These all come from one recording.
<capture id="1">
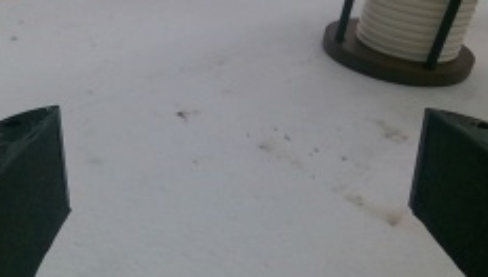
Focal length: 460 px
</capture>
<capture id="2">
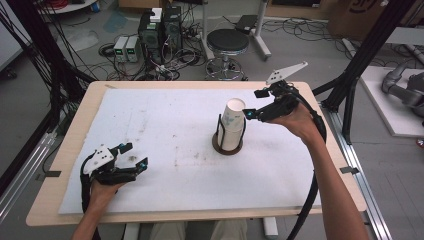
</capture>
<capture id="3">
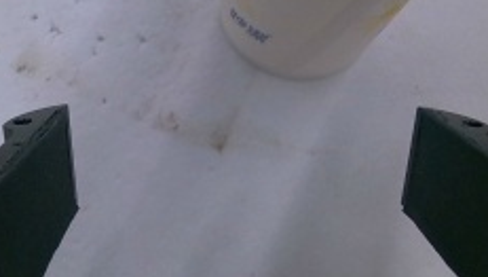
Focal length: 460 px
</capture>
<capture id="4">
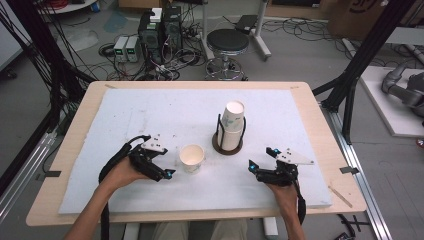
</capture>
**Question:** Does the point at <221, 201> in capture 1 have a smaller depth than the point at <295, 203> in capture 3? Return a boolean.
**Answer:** False

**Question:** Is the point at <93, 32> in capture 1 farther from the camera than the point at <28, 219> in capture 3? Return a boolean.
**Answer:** True

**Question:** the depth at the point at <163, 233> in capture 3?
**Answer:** 13.2cm

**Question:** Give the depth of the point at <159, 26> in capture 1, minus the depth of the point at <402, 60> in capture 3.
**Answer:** 20.7cm

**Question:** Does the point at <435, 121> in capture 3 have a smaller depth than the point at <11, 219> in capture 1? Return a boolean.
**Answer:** False

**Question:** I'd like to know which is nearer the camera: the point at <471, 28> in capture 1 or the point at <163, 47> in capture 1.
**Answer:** The point at <163, 47> in capture 1

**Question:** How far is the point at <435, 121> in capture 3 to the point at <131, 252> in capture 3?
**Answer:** 8.6cm

